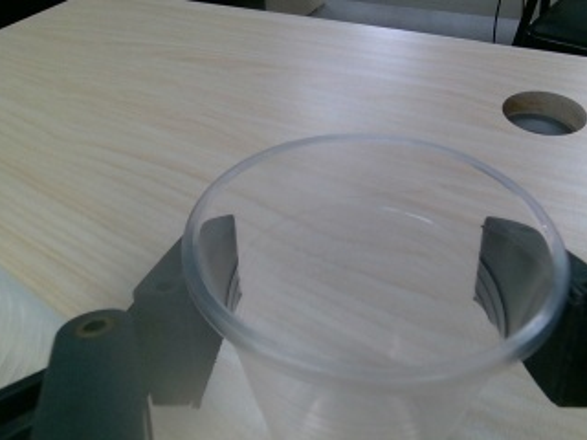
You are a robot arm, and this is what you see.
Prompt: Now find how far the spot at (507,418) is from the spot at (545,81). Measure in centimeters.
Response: approximately 23.8cm

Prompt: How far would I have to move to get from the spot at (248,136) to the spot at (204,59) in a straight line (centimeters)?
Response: approximately 13.0cm

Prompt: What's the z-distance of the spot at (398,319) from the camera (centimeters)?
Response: approximately 15.9cm

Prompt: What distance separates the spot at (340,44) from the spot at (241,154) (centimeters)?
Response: approximately 15.9cm

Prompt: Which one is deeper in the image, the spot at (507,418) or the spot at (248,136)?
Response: the spot at (248,136)

